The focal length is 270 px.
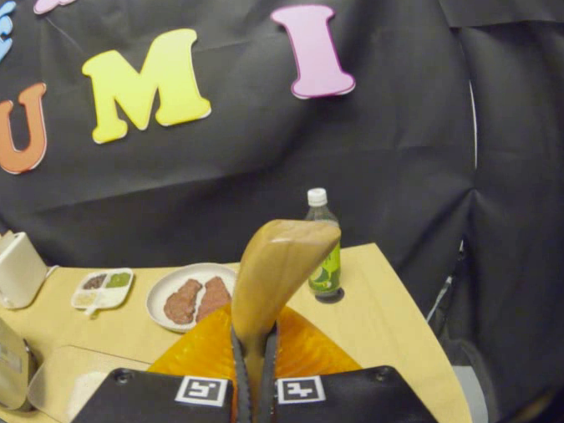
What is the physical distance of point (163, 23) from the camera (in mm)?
495

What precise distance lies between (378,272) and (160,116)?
663mm

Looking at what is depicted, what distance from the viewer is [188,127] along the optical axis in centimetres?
61.3

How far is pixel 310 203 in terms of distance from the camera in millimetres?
420

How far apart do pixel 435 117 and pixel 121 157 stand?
0.874 m

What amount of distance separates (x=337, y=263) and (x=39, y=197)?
89.5 centimetres

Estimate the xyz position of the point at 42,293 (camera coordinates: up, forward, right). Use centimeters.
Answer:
(-28.3, 49.2, -66.4)

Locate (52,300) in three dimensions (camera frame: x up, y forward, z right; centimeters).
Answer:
(-28.5, 47.1, -59.1)

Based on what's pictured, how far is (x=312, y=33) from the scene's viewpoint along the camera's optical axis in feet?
1.754

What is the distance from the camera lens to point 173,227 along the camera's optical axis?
70.5 centimetres

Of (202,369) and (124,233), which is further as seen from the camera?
(124,233)

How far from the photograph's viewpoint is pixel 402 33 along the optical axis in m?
0.523

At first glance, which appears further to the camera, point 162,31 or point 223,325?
point 162,31

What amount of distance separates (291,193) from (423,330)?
19.16 inches

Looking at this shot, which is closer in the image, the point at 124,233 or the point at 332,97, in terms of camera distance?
the point at 332,97

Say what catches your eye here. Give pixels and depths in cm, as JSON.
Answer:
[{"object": "wooden spoon", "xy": [276, 279], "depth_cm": 9.7}]

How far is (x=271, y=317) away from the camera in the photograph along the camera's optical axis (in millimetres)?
104

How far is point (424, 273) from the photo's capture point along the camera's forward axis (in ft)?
2.642
